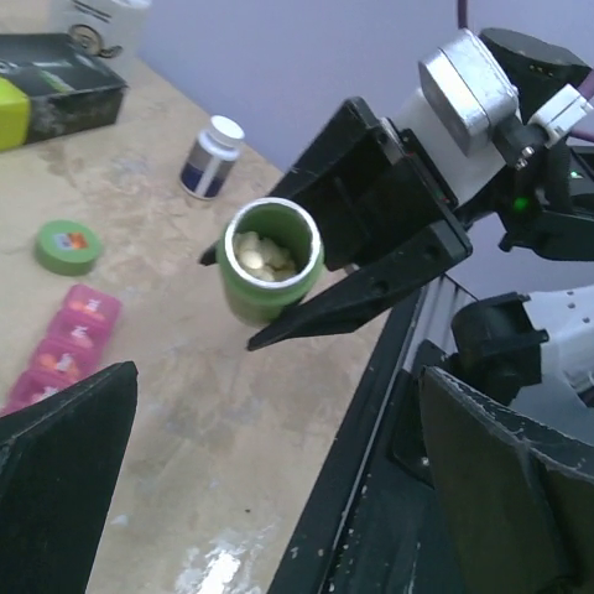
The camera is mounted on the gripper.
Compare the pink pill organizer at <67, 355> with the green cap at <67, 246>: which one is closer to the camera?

The pink pill organizer

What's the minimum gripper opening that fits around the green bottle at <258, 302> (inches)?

About 2.0 in

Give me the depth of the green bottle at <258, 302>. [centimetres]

About 22.1 cm

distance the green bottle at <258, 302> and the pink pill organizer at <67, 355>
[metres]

About 0.186 m

